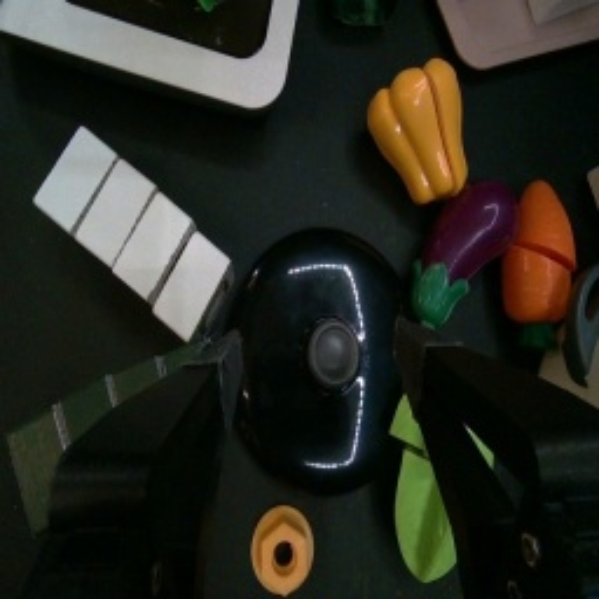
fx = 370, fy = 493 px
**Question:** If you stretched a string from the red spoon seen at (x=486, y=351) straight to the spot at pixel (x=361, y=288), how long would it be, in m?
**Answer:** No red spoon visible

**Question:** Quick one: depth of the spot at pixel (x=511, y=291), in m?
**Answer:** 0.231 m

**Question:** How far away from the viewer does the black domed lid sit, in m?
**Answer:** 0.221 m

